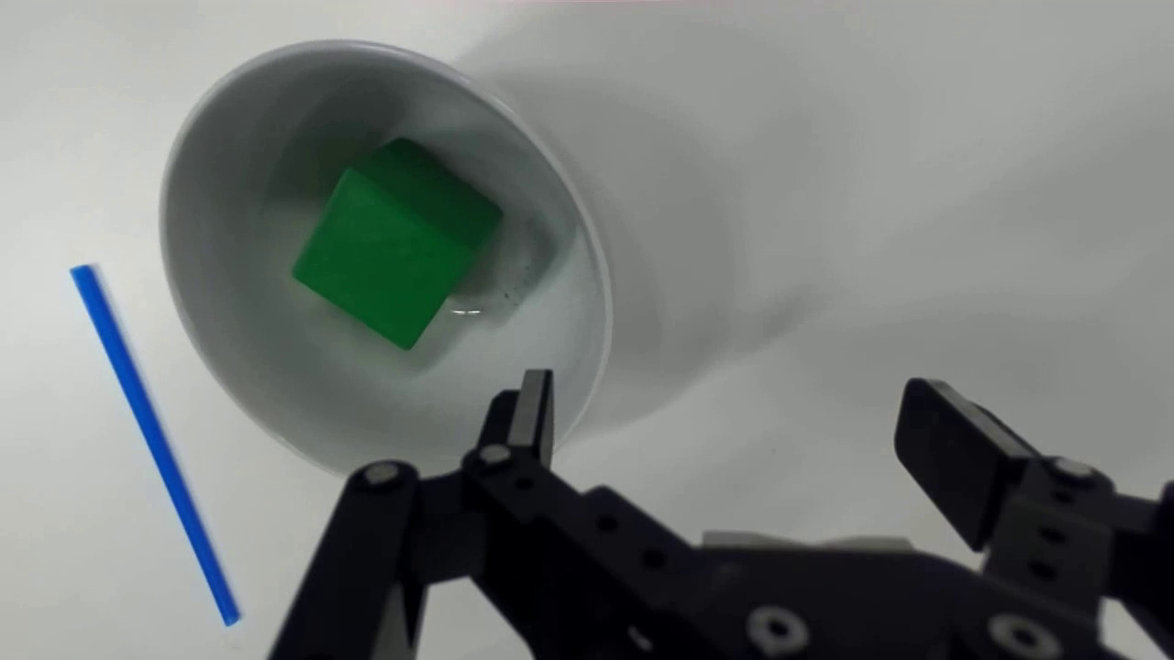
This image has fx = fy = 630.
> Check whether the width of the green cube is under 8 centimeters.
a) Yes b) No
a
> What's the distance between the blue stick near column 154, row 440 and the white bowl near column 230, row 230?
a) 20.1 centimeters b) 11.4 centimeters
a
